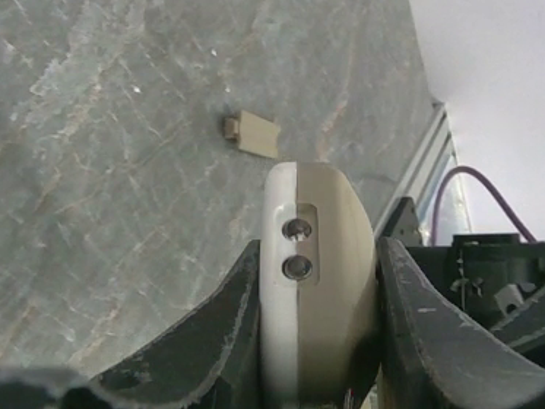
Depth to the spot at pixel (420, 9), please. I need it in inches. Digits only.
28.7
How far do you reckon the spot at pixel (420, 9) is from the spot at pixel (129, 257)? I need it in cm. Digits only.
54.9
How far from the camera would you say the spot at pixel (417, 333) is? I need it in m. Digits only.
0.088
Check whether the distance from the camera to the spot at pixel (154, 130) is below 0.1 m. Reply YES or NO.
NO.
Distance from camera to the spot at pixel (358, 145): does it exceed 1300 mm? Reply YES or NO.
NO.
